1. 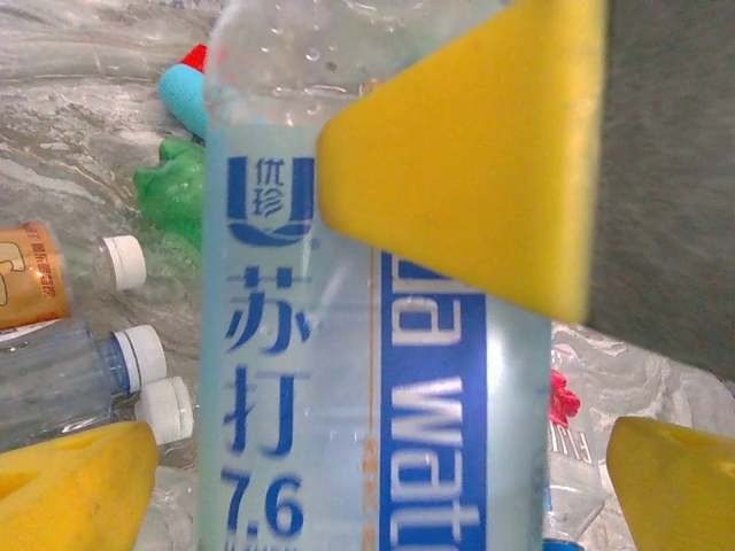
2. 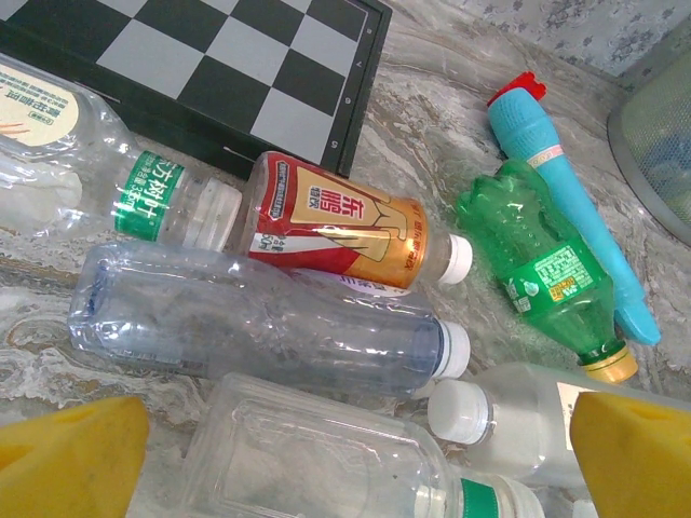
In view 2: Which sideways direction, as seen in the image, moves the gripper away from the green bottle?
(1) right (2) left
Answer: 2
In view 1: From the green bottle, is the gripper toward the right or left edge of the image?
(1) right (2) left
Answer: 1
